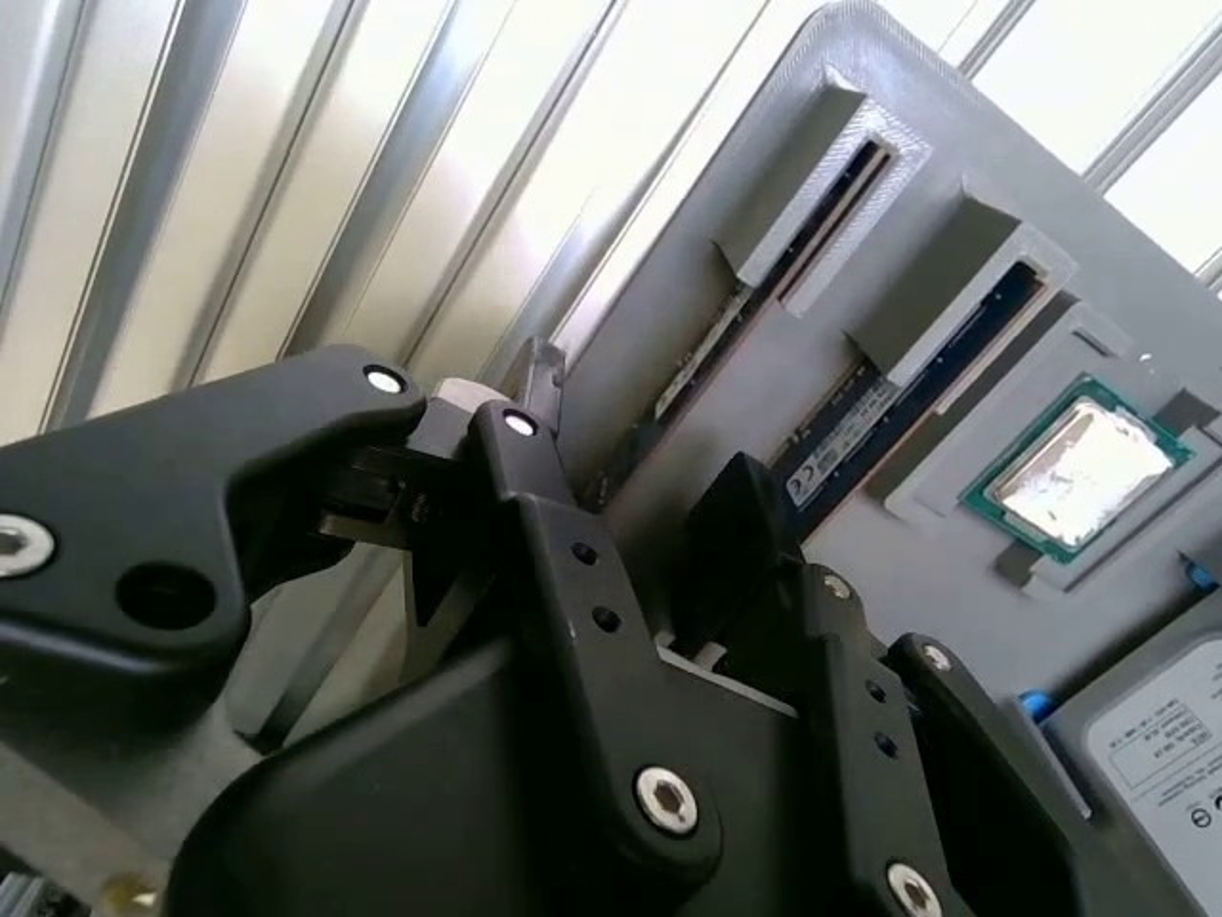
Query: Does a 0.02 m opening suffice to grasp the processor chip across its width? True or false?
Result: False.
